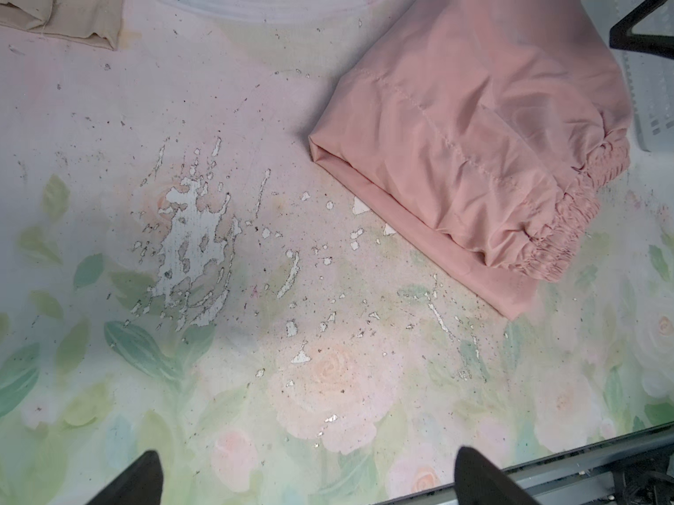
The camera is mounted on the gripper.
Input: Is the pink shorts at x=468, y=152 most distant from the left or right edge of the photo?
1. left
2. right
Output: 1. left
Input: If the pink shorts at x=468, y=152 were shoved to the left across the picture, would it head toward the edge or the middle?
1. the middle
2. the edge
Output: 1. the middle
